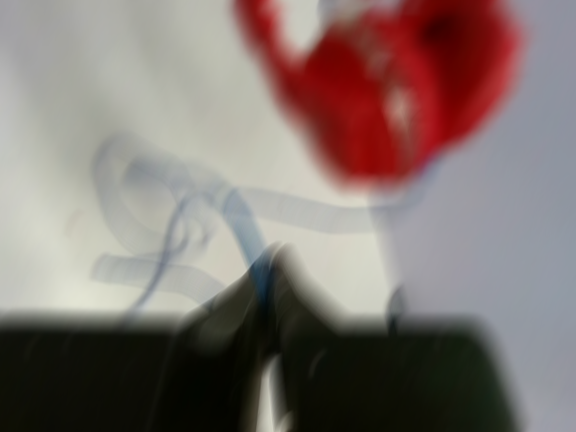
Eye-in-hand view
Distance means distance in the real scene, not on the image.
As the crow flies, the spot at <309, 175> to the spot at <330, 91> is 0.404 m.
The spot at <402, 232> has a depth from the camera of 0.661 m.
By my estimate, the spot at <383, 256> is 0.697 m from the camera.
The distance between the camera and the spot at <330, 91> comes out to 0.150 m.
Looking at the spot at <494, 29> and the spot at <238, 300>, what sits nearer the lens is the spot at <238, 300>.
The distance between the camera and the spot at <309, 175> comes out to 0.553 m.
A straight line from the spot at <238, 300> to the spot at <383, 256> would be 0.640 m long.
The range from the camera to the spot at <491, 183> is 0.525 m.
